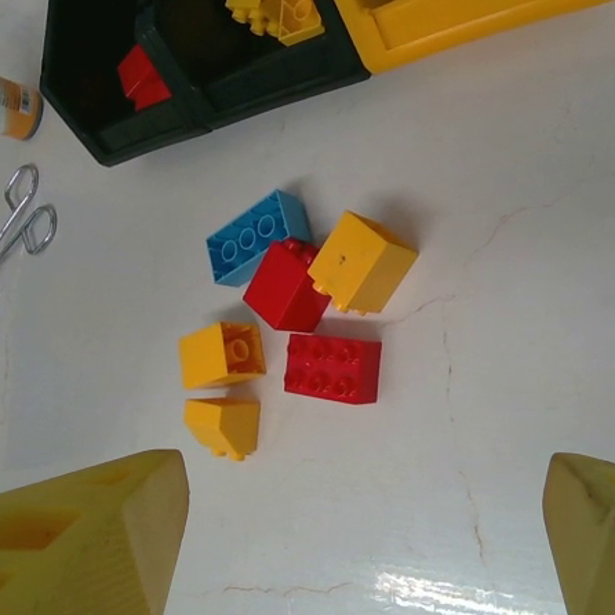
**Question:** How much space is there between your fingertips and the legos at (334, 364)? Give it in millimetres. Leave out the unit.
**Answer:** 183

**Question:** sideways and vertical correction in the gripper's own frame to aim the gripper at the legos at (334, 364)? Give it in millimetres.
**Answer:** left by 15 and down by 88

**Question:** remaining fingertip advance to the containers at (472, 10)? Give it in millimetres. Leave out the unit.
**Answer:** 198

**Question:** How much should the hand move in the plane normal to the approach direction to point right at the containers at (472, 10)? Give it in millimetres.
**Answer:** right by 47 and up by 73

